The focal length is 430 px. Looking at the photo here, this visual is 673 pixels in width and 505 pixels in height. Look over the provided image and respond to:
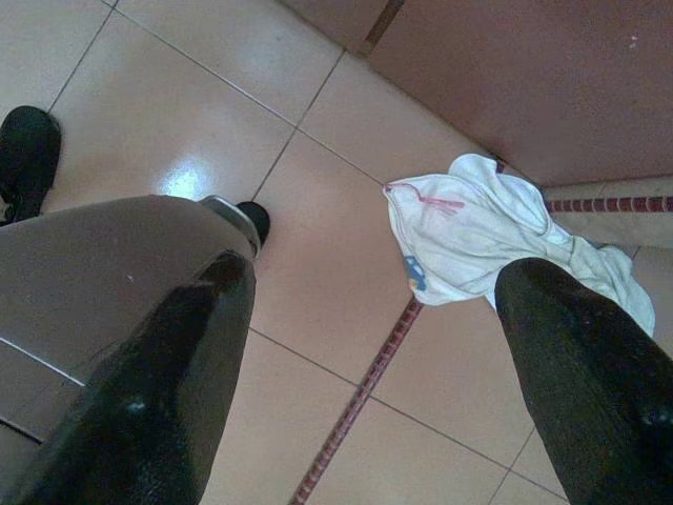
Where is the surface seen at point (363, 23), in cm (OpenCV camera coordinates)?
(3.4, -26.8, 50.6)

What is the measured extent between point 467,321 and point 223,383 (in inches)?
26.89

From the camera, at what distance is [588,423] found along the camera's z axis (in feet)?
0.21

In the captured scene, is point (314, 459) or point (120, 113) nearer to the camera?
point (120, 113)

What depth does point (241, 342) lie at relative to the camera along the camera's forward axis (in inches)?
3.72

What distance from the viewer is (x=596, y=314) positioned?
0.229 feet

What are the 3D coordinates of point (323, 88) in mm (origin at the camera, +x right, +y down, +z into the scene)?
(-18, -235, 628)

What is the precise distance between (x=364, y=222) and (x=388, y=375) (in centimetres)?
25.9

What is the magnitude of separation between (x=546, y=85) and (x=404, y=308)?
1.279ft

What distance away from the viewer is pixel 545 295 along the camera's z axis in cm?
7.8

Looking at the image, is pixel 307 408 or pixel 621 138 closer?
pixel 621 138

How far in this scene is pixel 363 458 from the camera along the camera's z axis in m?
0.71

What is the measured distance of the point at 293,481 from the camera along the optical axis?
2.296 ft

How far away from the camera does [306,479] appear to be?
70.3 centimetres

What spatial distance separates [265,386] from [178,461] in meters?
0.65

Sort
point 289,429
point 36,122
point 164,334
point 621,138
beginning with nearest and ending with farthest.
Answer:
1. point 164,334
2. point 621,138
3. point 36,122
4. point 289,429

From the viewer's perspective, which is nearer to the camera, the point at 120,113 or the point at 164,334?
the point at 164,334

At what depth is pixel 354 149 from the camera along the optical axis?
2.112 feet

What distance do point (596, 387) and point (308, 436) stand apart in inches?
27.66

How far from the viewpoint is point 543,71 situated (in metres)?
0.41

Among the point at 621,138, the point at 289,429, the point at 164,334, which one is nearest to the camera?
the point at 164,334

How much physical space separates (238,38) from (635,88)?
1.622 ft

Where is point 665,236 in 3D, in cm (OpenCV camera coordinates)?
(41.1, -1.2, 52.0)
